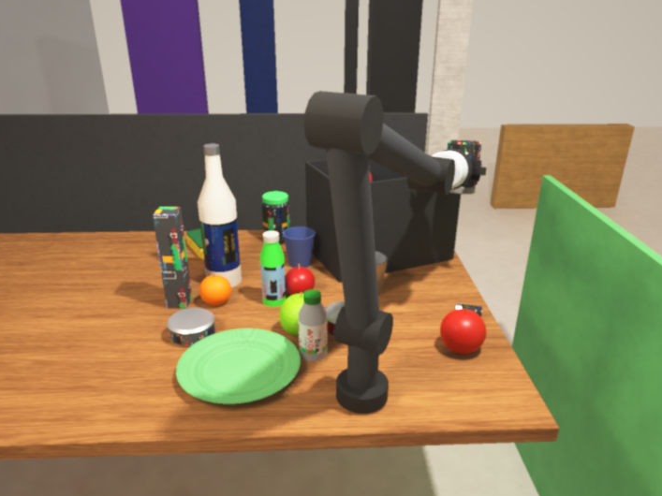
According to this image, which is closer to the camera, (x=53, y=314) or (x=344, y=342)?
(x=344, y=342)

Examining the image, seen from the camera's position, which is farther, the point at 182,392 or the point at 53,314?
the point at 53,314

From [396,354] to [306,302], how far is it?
191 mm

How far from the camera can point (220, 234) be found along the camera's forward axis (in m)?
1.10

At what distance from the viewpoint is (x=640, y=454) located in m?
1.01

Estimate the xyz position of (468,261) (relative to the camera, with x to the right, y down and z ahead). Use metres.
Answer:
(0.720, 0.071, 2.800)

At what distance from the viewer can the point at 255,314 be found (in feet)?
3.47

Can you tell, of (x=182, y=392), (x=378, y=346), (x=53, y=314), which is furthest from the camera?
(x=53, y=314)

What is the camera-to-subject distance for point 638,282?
3.334 feet

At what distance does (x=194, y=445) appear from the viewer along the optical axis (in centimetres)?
76.4

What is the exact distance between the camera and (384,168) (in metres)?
1.34

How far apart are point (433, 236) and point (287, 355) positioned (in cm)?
49.2

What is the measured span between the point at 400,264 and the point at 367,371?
1.553ft

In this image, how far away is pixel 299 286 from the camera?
3.571 ft

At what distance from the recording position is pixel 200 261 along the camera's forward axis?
4.177ft

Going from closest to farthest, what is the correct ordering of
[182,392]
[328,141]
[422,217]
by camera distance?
[328,141]
[182,392]
[422,217]

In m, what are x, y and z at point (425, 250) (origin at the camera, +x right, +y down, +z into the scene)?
(0.219, 0.006, 1.240)

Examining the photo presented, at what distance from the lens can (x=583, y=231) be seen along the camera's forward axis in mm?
1217

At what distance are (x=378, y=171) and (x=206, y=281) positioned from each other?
20.46 inches

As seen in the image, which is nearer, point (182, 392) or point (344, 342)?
point (344, 342)

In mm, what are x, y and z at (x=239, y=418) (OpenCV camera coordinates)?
(-136, 254, 795)

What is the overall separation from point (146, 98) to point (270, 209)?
58.59 inches

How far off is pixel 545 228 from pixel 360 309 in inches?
34.47
